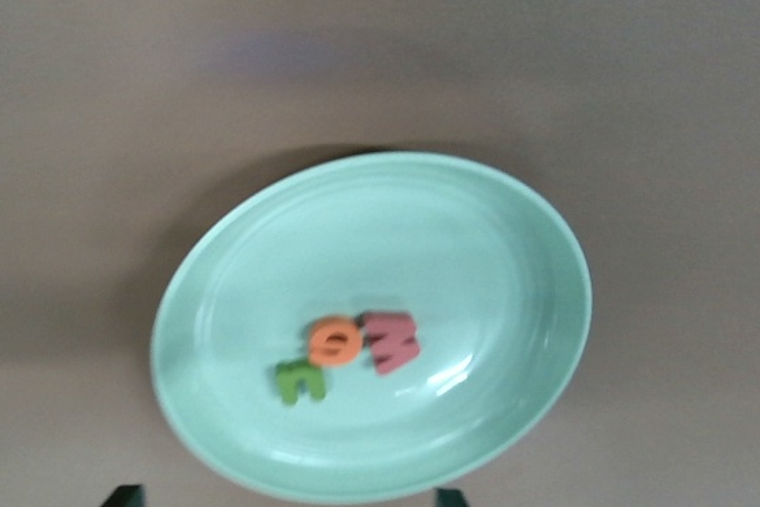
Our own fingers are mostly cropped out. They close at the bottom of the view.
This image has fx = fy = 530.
Q: The gripper should point straight at the orange letter @ x=336, y=339. How far must it move in each in-plane direction in centimeters?
A: 1.5 cm to the right, 3.6 cm up
Q: Say the move that gets the fingers lined up with the blue plate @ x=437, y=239. Give it in centimeters.
A: 5.8 cm to the right, 8.2 cm up
Q: Determine if the end effector, advanced 19 cm along its pointing direction, would still be short of the blue plate. True or false?
A: false
Q: How far does the hand have to reach forward to get level with the orange letter @ x=336, y=339 in centimeters?
A: ~9.3 cm
